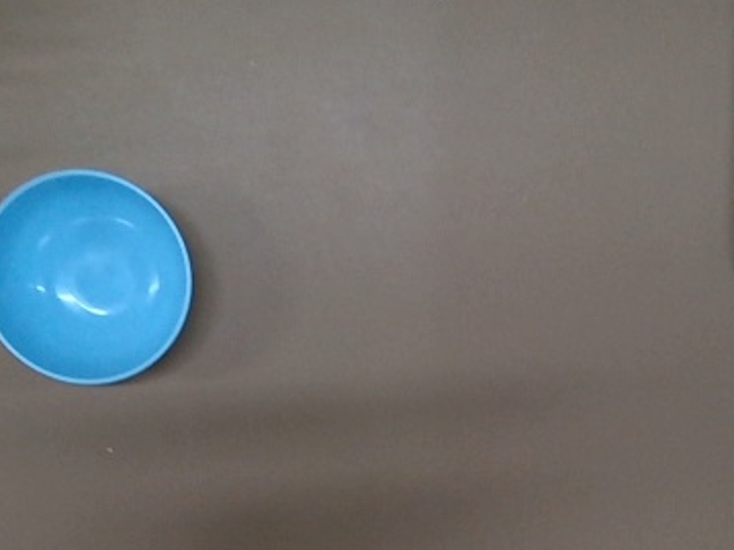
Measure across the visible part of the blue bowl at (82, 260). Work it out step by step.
Physical size ≈ 13.6 cm
Edges: (83, 170), (83, 383)
Size in the image = 383 - 170 = 213 px
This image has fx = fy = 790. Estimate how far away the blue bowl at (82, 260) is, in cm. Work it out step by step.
Depth = focal length × physical size / size in the image = 790 × 13.6 / 213 = 50.4 cm
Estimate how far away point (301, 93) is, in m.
0.533
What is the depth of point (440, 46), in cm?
53.2
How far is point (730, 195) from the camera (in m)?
0.559
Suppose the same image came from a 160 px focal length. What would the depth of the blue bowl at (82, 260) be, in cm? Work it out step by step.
Depth = focal length × physical size / size in the image = 160 × 13.6 / 213 = 10.2 cm
